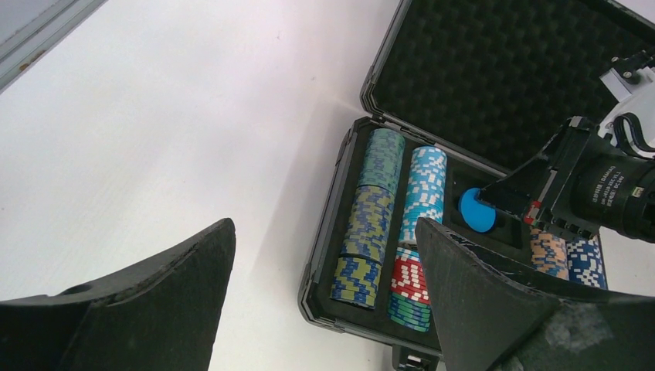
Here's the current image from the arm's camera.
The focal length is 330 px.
Query: Is the camera closer to pixel (330, 235) than to pixel (517, 79)? Write 1 for yes and 0 for no.
Result: 1
Query: Checking: how far is pixel (171, 76) from my camera right now in millimeters? A rough figure will do. Answer in a sentence.
Result: It's 354 mm away.
Query: Farther one, pixel (190, 242) or pixel (331, 321)? Answer in a sentence.
Result: That would be pixel (331, 321).
Query: how far is it pixel (331, 321) to pixel (344, 188)
(Unit: millimeters) A rough figure will do. Tell me briefly.
Result: 116 mm
Query: From the camera, how far is pixel (344, 188) in millimeters? A rough figure will do. Answer in a sentence.
Result: I'd say 310 mm.
Query: At what distance from the camera does pixel (383, 298) appear in millimeters? A rough figure will do. Answer in a sentence.
Result: I'd say 278 mm.
